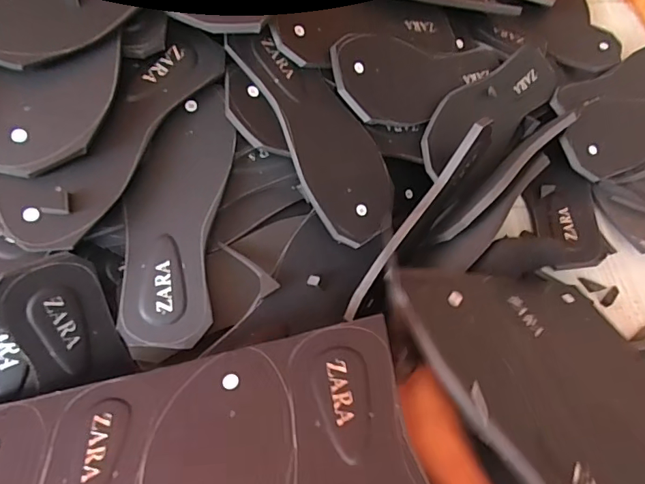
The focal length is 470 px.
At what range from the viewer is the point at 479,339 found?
382 millimetres

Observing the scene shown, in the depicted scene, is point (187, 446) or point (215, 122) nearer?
point (187, 446)

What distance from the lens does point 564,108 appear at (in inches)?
23.92

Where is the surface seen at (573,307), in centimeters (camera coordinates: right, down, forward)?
(26.2, 6.9, 49.1)

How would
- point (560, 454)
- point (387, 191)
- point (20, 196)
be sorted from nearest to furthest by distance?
point (560, 454), point (20, 196), point (387, 191)

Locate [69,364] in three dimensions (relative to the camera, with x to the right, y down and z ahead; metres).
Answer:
(-0.210, 0.102, 0.389)

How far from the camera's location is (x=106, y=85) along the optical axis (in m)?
0.400

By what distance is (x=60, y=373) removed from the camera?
0.387 metres

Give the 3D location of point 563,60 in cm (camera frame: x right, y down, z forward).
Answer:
(35.1, -26.4, 68.2)

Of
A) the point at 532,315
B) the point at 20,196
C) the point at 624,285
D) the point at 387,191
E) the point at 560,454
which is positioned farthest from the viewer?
the point at 624,285

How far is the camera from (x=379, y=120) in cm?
50.5

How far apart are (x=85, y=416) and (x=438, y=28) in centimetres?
56.0

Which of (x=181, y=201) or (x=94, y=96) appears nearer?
(x=94, y=96)

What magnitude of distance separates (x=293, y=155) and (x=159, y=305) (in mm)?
188

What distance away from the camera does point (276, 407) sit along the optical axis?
0.321 meters

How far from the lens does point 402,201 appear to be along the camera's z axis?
0.568m

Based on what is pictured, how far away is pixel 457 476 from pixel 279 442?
0.116 meters

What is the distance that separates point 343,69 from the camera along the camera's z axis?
489 millimetres

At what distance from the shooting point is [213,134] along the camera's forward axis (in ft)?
1.501

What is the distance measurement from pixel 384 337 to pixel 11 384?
309mm

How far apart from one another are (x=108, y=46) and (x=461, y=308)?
37.8cm

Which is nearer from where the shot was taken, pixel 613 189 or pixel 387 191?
pixel 387 191

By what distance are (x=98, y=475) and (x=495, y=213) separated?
431 mm
